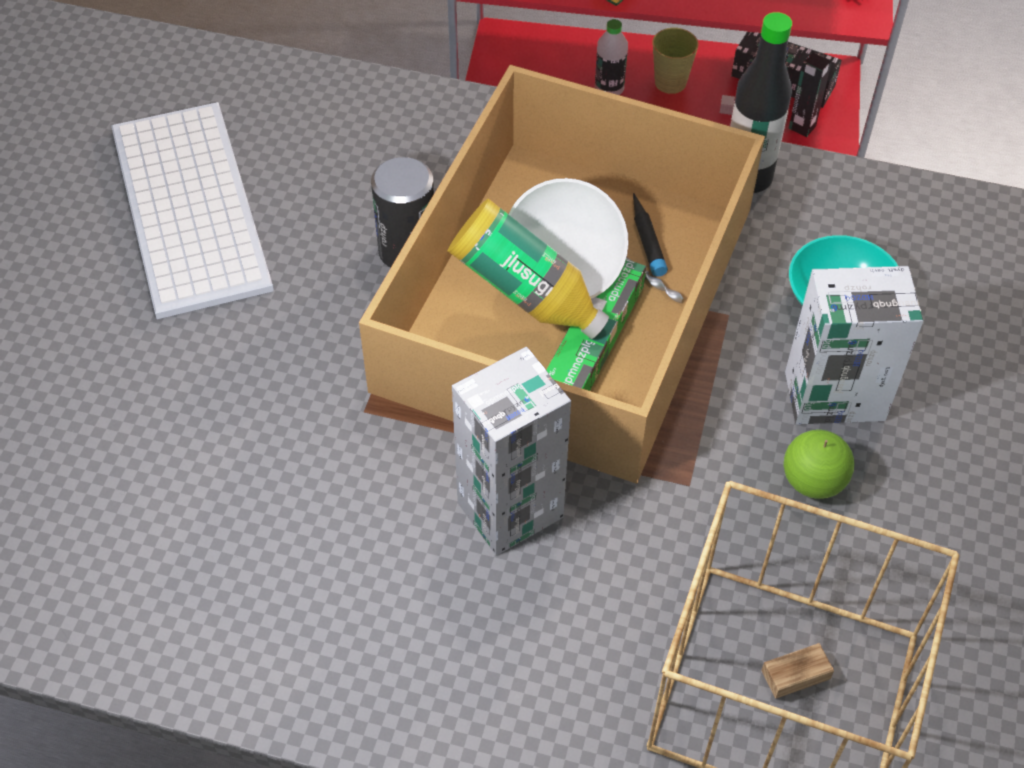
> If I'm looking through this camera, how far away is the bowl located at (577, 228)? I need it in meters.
1.60m.
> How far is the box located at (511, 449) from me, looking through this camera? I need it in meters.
1.30m.
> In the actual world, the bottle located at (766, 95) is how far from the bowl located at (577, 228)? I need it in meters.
0.25m.
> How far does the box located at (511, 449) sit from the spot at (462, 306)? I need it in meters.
0.35m.
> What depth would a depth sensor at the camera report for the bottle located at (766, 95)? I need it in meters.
1.60m.
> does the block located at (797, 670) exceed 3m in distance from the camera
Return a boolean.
False
